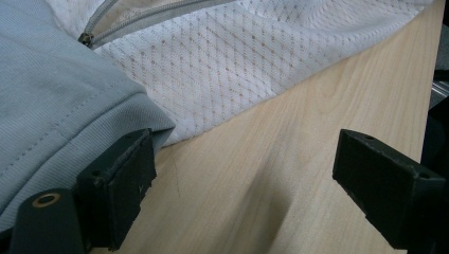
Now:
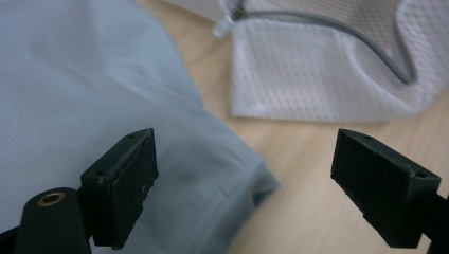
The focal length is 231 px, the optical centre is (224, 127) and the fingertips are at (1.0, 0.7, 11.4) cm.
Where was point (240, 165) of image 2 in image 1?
[96, 92]
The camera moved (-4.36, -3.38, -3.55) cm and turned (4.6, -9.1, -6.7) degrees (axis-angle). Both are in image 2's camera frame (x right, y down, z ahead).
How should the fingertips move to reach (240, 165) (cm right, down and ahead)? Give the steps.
Match in image 1: (96, 92)
Lens distortion: small
Corrected for the turn = (96, 92) rotated by (-4.6, 9.1, 6.7) degrees = (145, 101)
Parallax in x = 145 - 240 = -95 px
Pixels from centre = 145 - 224 = -79 px
Depth = (focal length · move right - pixels from centre · move ahead) / parallax = (231 · (-4.36) - (-79) · (-3.55)) / (-95) = (-1007.16 - 280.45) / (-95) = -1287.61 / (-95) = 13.6 cm
Right of the camera = (x - centre x) · depth / focal length = (240 - 224) · 13.6 / 231 = 0.9 cm
Down from the camera = (y - centre y) · depth / focal length = (165 - 127) · 13.6 / 231 = 2.2 cm
Offset = (right, down, depth) - fingertips = (0.9, 2.2, 13.6) - (1.0, 0.7, 11.4) = (-0.1, 1.5, 2.2) cm
Would closing now pinch that exact spot? no
